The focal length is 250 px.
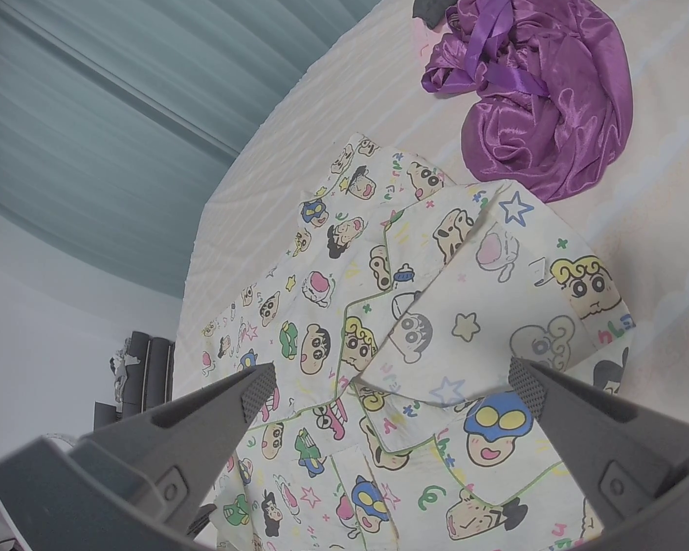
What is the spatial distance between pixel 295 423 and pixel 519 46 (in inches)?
18.56

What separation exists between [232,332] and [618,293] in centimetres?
53.3

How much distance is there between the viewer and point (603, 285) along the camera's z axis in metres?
0.102

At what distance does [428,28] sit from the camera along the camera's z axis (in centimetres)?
23.5

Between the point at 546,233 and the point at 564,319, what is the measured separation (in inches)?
2.35

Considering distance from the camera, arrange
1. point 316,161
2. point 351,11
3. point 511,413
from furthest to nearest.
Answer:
point 351,11
point 316,161
point 511,413

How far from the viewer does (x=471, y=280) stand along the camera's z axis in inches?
6.90

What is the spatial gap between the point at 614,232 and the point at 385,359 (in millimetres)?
201

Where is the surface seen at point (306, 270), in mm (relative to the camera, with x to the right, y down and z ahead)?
(-51, -7, 342)

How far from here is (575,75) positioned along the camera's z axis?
0.362 ft

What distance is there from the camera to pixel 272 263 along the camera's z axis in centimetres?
43.2

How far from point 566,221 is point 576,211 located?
0.010m

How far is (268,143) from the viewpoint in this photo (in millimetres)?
778

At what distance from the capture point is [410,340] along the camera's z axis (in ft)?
0.672

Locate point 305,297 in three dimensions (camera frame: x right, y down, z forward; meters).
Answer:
(-0.047, 0.027, 0.310)

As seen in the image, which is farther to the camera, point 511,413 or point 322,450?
point 322,450

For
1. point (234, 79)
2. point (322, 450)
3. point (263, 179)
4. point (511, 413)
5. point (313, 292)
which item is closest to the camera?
point (511, 413)

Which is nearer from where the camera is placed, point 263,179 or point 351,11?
point 263,179

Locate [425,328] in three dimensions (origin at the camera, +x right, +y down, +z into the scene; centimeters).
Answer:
(6.4, 4.4, 19.8)

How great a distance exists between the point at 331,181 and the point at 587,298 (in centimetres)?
34.5

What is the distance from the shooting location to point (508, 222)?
0.158 metres

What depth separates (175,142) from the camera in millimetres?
1245

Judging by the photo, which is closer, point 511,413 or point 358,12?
point 511,413
